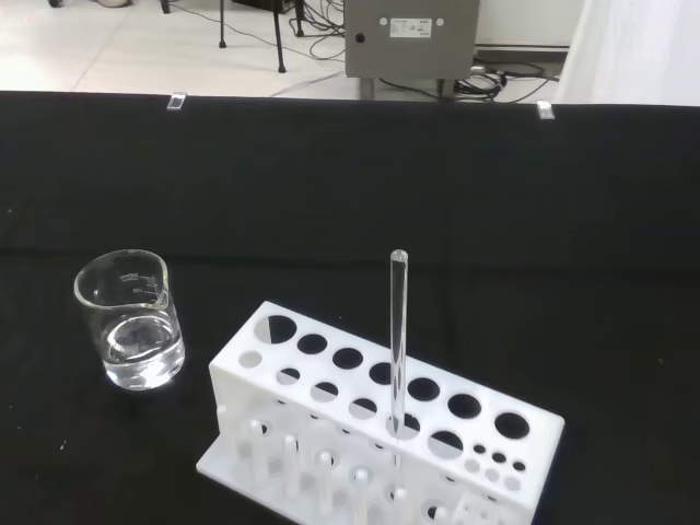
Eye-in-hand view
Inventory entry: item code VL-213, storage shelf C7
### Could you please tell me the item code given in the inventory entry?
The item code is VL-213.

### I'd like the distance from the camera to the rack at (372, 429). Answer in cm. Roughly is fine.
42 cm

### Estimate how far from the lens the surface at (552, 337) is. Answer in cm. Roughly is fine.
60 cm

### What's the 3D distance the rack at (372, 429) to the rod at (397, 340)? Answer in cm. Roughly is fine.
10 cm

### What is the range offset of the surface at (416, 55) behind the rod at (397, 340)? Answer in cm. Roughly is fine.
209 cm

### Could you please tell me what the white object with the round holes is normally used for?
It is normally used for holding test tubes upright.

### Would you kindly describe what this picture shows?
A glass beaker with some clear liquid stands on a black-covered surface beside a white test tube rack holding an upright clear glass rod or tube, with a grey box and cables on the floor behind.

